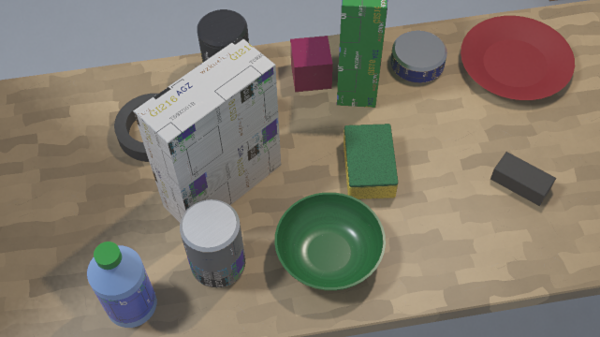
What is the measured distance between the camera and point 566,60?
1.193 m

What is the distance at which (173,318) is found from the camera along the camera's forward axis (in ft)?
3.207

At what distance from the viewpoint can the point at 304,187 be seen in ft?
3.565

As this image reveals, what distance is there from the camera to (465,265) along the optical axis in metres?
1.016

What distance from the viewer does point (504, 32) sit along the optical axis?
1.237m

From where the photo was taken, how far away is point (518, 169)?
1066 millimetres

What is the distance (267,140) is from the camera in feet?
3.385

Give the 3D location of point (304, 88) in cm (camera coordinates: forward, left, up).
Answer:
(117.9, -0.7, 12.3)

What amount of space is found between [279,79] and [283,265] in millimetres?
348

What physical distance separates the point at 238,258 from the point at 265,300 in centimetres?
7.1

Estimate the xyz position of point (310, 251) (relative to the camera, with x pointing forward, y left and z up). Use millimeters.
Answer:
(1025, -14, -112)

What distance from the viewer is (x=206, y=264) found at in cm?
94.0

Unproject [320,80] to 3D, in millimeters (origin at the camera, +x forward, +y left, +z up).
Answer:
(1167, -31, 135)

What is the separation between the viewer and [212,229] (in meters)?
0.924

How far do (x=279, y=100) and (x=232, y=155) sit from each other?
21.4 centimetres

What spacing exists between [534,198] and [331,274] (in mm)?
306
